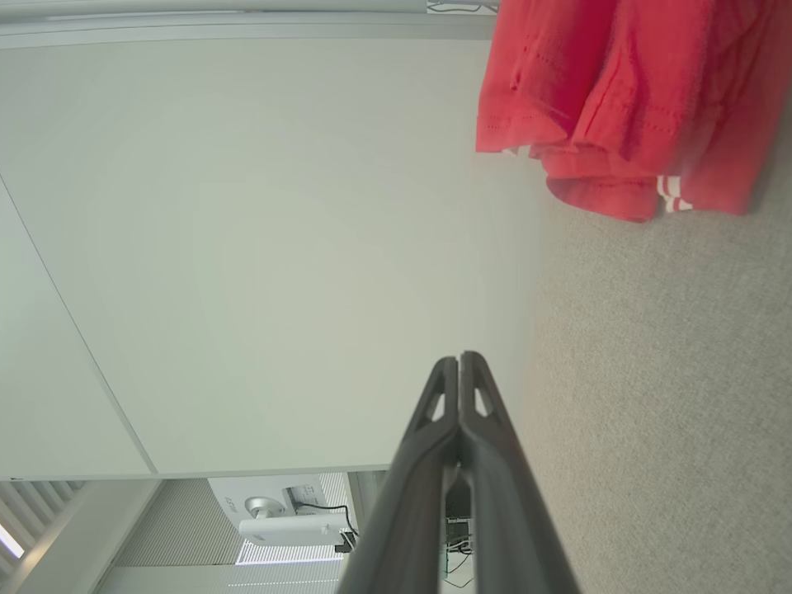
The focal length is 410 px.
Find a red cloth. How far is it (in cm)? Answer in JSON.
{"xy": [634, 85], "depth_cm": 14.0}
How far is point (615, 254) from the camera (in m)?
0.254
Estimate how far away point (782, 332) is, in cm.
14.3
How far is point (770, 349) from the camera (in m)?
0.148
